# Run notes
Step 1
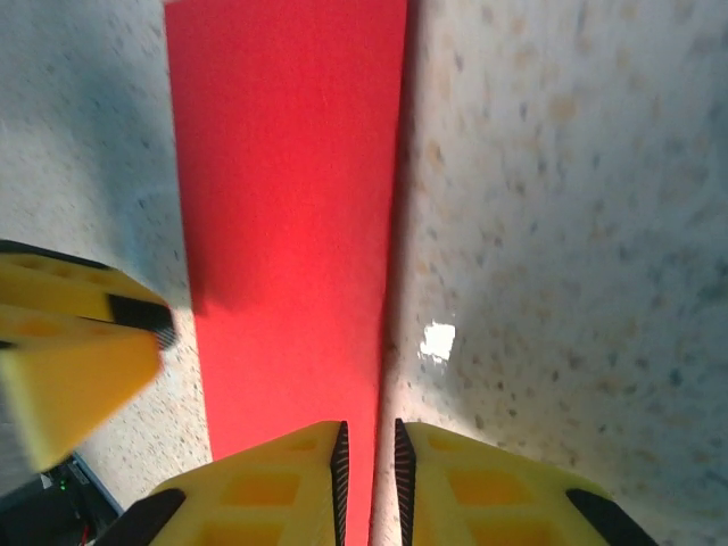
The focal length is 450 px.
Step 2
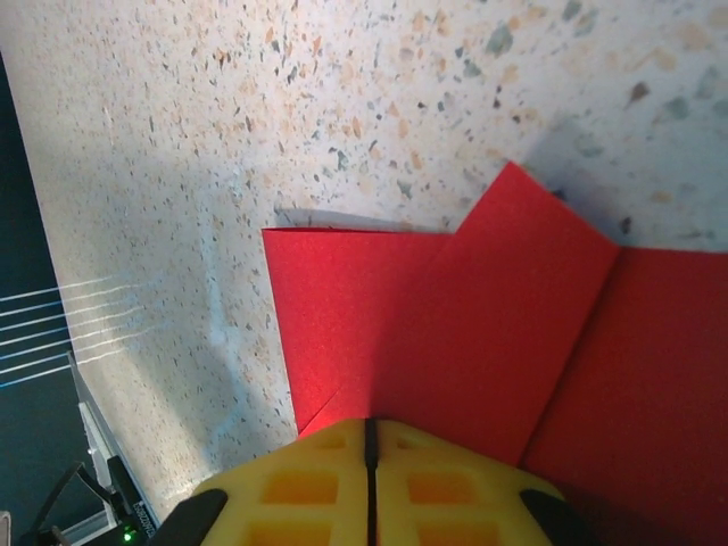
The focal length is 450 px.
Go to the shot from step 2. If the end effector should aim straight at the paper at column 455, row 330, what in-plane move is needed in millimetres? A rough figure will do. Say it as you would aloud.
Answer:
Right thirteen millimetres / up thirty-four millimetres.
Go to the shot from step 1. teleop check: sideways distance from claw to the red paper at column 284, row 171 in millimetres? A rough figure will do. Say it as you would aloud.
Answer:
Left twenty-three millimetres.
